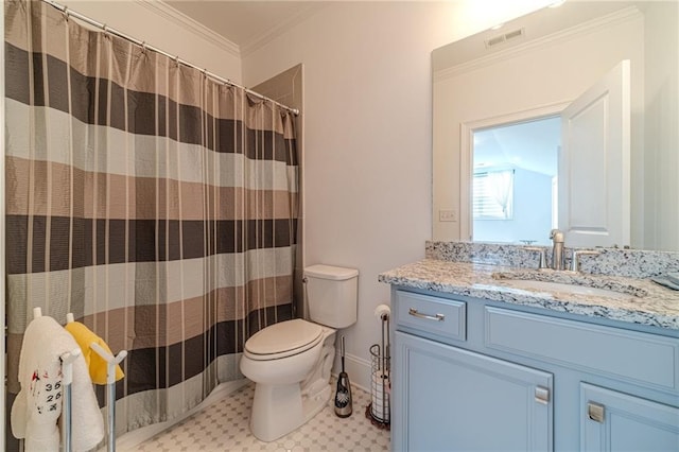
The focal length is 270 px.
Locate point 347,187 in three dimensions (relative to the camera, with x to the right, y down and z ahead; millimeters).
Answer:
(50, -245, 1712)

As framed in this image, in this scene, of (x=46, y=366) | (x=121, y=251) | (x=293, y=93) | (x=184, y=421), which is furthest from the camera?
(x=293, y=93)

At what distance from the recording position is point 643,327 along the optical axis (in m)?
0.64

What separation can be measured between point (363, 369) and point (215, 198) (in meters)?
1.34

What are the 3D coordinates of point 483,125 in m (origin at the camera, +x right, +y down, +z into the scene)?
(0.68, -0.48, 1.29)

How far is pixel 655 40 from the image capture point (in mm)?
960

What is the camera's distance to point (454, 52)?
1313 mm

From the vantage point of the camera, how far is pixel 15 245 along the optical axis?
36.0 inches

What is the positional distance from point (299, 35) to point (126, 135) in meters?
1.36

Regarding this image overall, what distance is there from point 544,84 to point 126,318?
2062 millimetres

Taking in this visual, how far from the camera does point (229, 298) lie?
1.57 meters

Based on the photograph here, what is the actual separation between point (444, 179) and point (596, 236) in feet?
2.07

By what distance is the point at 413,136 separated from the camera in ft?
4.75

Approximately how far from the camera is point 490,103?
1.26 m

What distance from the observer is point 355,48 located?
1.64 metres

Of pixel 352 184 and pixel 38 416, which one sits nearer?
pixel 38 416

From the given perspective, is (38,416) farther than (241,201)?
No

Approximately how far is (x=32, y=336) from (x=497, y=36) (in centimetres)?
196

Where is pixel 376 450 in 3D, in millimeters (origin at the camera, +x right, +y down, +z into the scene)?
(165, 1009, 1218)

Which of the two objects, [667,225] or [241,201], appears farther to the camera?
[241,201]

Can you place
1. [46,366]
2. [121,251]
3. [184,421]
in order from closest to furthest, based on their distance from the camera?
[46,366] < [121,251] < [184,421]

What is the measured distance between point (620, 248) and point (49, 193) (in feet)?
6.86

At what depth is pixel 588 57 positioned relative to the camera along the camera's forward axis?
3.45 feet
